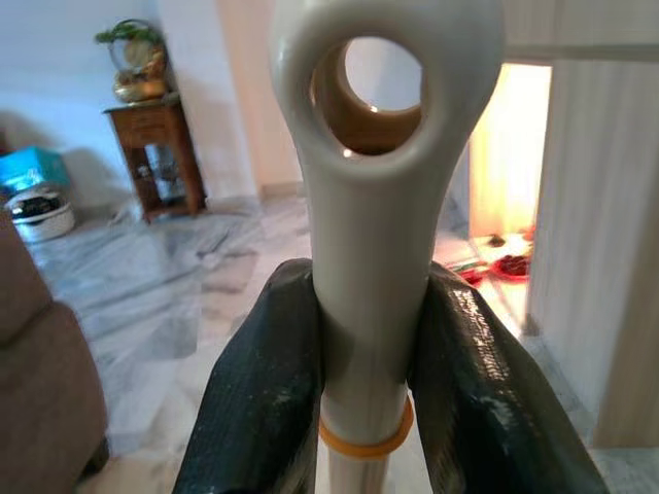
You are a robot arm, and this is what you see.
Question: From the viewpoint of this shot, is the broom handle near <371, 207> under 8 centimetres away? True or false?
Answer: true

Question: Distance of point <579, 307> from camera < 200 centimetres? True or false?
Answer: true

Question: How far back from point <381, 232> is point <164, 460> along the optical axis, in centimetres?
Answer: 92.0

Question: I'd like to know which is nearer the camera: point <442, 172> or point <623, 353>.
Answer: point <442, 172>

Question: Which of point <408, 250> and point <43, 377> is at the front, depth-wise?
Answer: point <408, 250>

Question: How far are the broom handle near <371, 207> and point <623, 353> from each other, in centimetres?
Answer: 90.0

